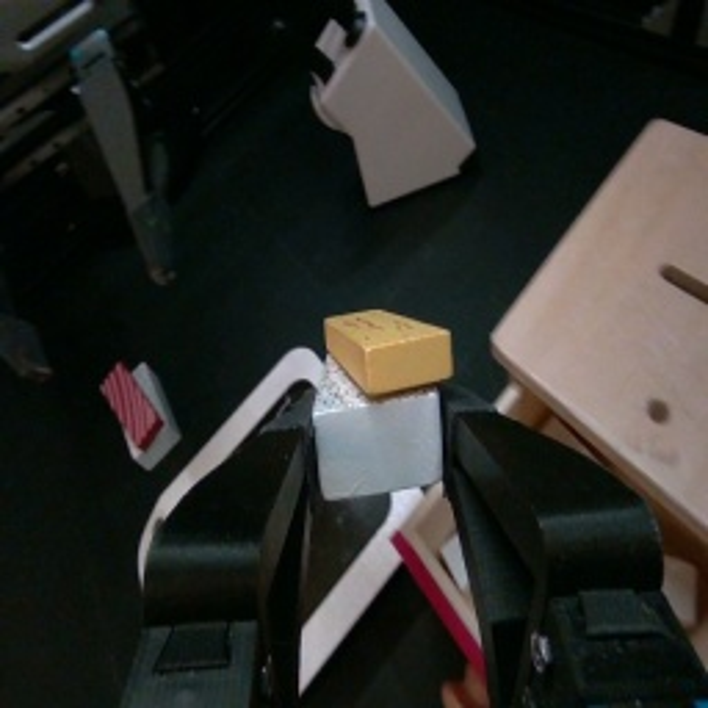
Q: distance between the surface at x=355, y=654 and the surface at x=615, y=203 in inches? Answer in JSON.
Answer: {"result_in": 7.4}
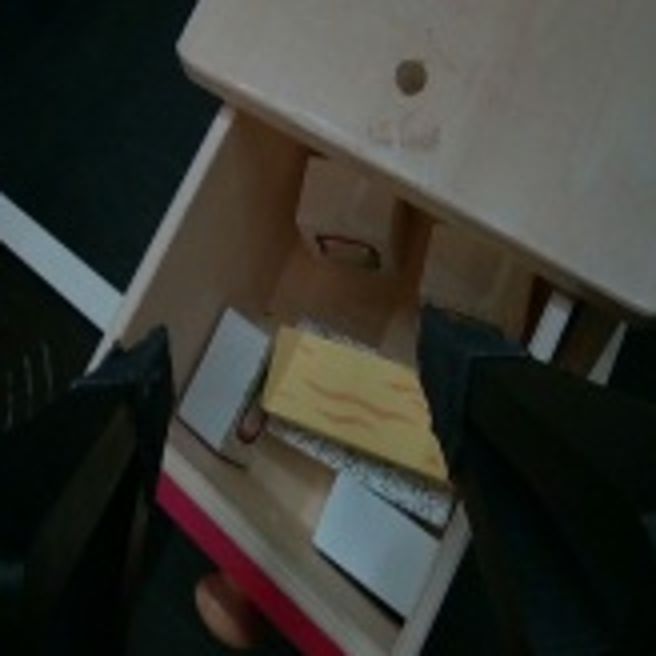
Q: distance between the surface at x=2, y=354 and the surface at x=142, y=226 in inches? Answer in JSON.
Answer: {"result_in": 2.3}
